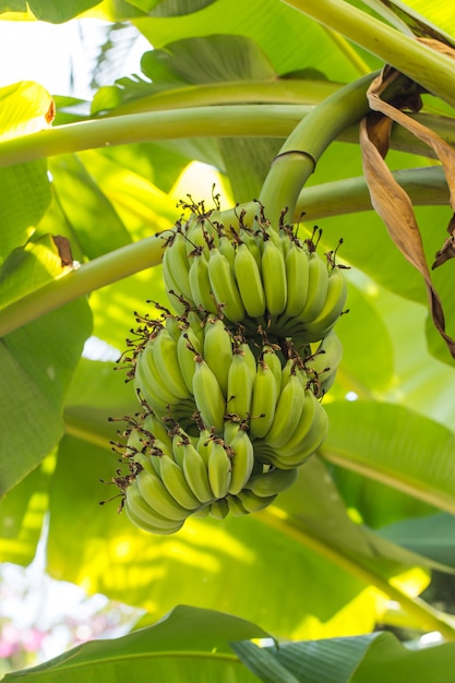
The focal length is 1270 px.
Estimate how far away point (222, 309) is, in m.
1.884
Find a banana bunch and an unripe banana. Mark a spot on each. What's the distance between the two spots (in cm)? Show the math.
Banana bunch: at (230, 371), depth ~ 182.6 cm
Unripe banana: at (286, 412), depth ~ 184.1 cm
Difference in the image plane ~ 10.1 cm
Depth difference = 184.1 - 182.6 = 1.5 cm
Distance = sqrt(difference in the image plane**2 + depth difference**2) = sqrt(10.1**2 + 1.5**2) = 10.2 cm
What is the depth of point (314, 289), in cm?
193.0
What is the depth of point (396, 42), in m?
2.059
